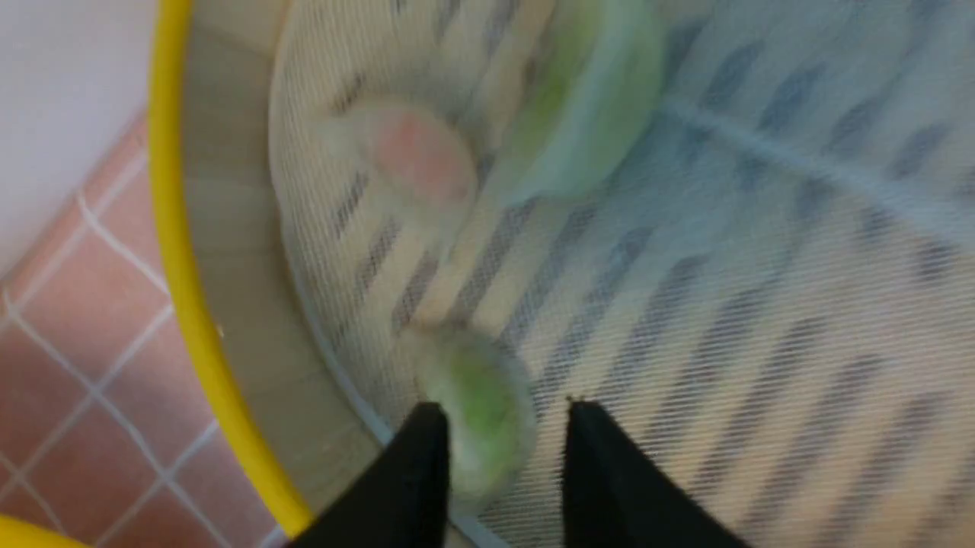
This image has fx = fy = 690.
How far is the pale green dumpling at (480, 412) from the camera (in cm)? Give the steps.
Real size ≈ 4.2 cm
Edges: (451, 326), (506, 488)
Size in the image = √((506 - 451)² + (488 - 326)²) = 171 px
Depth = focal length · real size / size in the image = 690 · 4.2 / 171 = 16.9 cm
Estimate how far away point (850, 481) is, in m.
0.15
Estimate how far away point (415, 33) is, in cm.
16.4
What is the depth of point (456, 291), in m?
0.17
